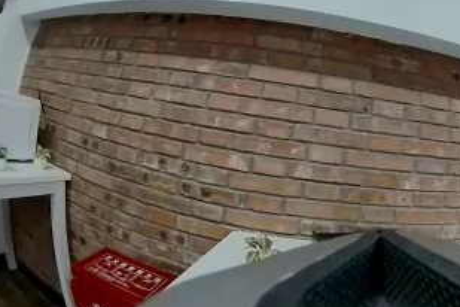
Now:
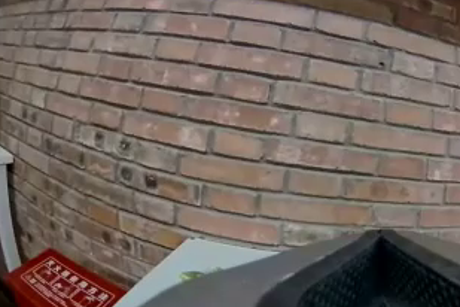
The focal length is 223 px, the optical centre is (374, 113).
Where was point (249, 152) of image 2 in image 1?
[277, 171]
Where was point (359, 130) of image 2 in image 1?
[350, 155]
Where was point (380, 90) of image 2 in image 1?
[364, 127]
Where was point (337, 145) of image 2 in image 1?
[335, 165]
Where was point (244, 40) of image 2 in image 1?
[272, 97]
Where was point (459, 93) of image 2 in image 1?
[423, 126]
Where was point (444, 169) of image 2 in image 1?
[412, 181]
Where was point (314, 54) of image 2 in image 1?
[319, 105]
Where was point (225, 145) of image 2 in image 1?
[261, 167]
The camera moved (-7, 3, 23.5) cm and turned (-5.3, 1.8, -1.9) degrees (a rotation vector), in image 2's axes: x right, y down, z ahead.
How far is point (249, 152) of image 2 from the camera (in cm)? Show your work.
In image 1: (277, 171)
Lens distortion: too large to triangulate
Estimated depth ~ 41.8 cm
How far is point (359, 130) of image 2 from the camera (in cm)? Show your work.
In image 1: (350, 155)
Lens distortion: small
Without the rotation = (350, 155) rotated by (5.3, -1.8, 1.9) degrees = (342, 133)
Shift in x = 342 - 359 = -17 px
Pixels from centre = 342 - 374 = -32 px
Depth = (focal length * move right - pixels from centre * move ahead) / shift = (223 * (-7) - (-32) * 23.5) / (-17) = (-1561 - (-752)) / (-17) = -809 / (-17) = 47.6 cm
